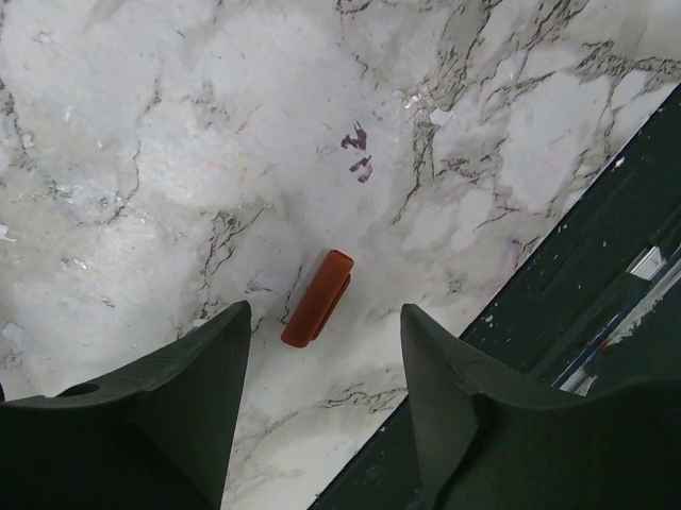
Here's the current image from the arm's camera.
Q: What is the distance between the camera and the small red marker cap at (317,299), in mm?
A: 169 mm
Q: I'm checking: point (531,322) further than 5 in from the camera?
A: yes
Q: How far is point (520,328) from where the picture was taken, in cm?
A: 19.6 cm
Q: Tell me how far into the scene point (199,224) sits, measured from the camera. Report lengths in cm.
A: 15.7 cm
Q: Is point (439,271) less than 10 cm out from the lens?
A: no
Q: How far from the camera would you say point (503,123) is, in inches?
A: 6.4 in
